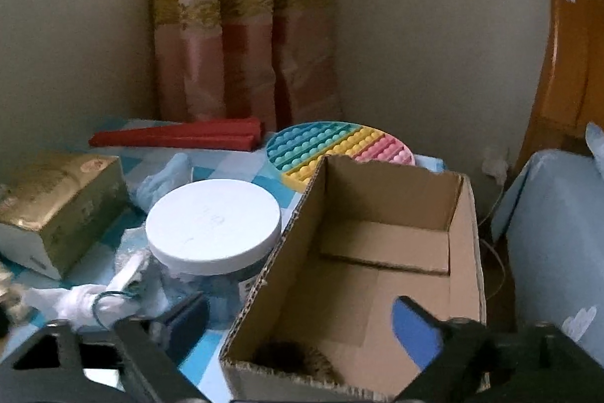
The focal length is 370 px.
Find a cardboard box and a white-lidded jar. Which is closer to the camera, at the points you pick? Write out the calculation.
Cardboard box: at (63, 202), depth ≈ 27.9 cm
White-lidded jar: at (213, 233), depth ≈ 23.9 cm
Compare the depths: 23.9 < 27.9
Closer: white-lidded jar
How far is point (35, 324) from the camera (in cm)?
23.7
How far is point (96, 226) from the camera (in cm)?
32.5
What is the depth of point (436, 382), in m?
0.070
